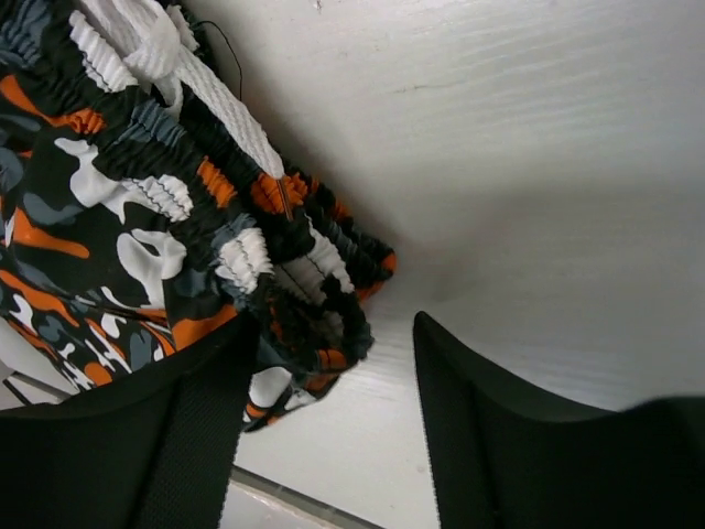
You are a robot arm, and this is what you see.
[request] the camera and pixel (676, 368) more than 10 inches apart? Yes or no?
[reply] no
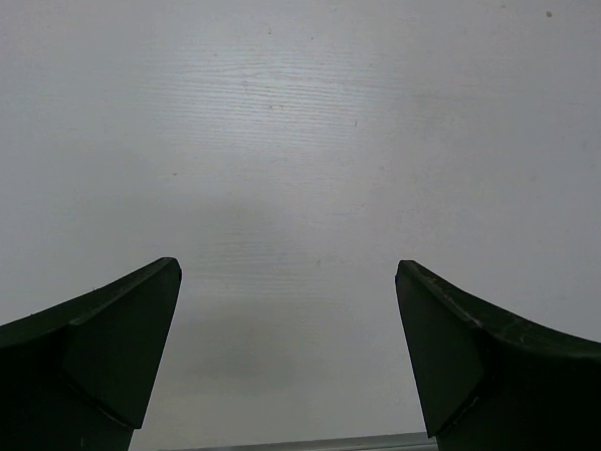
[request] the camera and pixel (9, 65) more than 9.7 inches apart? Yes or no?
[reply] yes
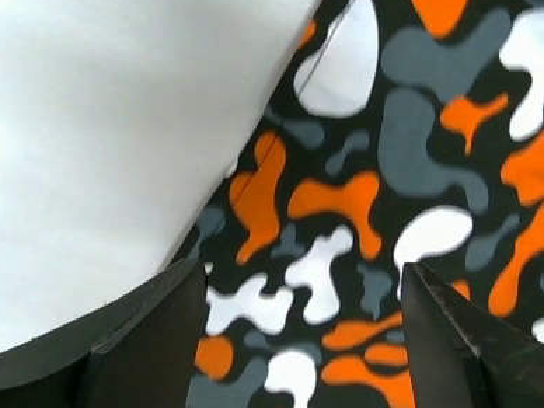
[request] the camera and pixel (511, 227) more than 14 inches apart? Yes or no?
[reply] no
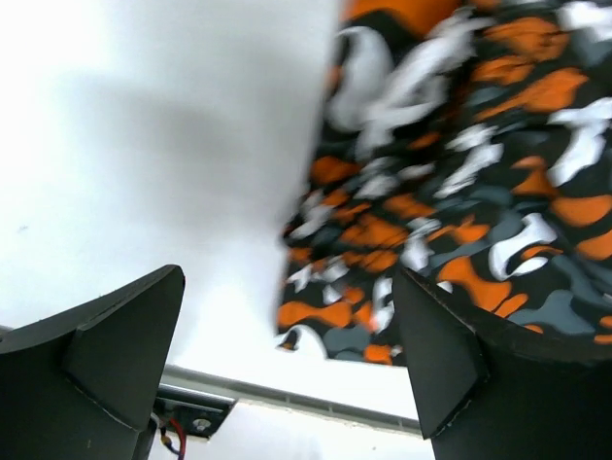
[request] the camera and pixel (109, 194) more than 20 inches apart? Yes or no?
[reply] no
